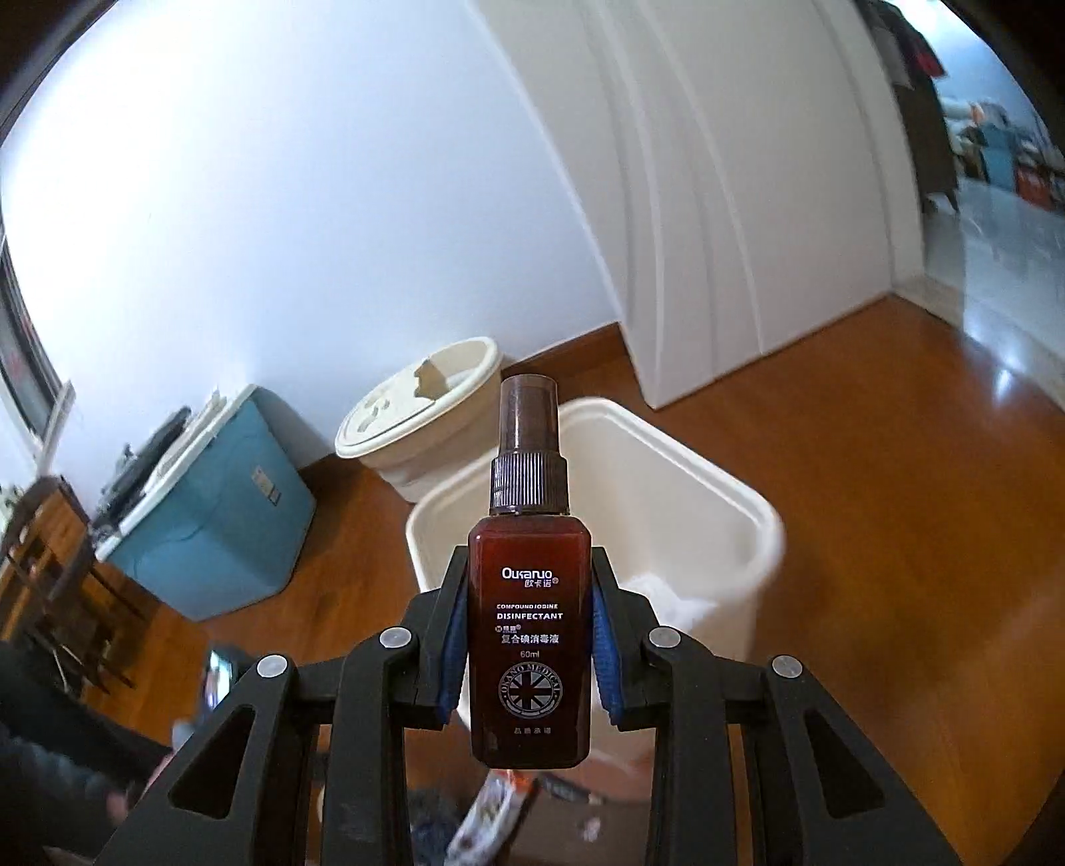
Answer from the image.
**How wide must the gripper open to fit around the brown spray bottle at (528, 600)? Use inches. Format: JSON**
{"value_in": 1.2}

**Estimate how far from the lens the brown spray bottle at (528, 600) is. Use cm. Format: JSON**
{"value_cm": 9.6}

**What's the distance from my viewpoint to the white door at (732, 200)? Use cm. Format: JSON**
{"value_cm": 55.5}

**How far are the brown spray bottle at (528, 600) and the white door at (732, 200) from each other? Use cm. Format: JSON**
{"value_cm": 74.8}

